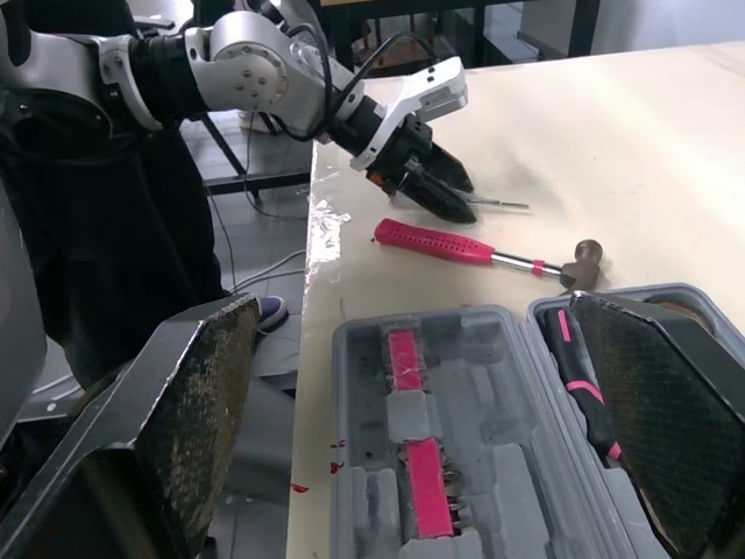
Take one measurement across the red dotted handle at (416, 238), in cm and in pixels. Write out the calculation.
Actual span: about 9.7 cm
Opposite edges: (376, 229), (490, 256)
Span in the image = sqrt((490 - 376)^2 + (256 - 229)^2) = 117 px
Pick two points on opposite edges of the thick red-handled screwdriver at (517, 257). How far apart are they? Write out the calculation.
Actual span: about 16.7 cm
Opposite edges: (381, 243), (597, 266)
Span in the image = sqrt((597 - 381)^2 + (266 - 243)^2) = 217 px
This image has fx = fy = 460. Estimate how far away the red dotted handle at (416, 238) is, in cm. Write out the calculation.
Depth = focal length * actual span / span in the image = 460 * 9.7 / 117 = 38.1 cm
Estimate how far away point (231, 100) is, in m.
0.334
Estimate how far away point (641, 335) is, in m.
0.076
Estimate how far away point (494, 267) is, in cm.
35.8
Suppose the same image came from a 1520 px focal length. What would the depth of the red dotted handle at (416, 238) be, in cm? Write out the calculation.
Depth = focal length * actual span / span in the image = 1520 * 9.7 / 117 = 126.0 cm
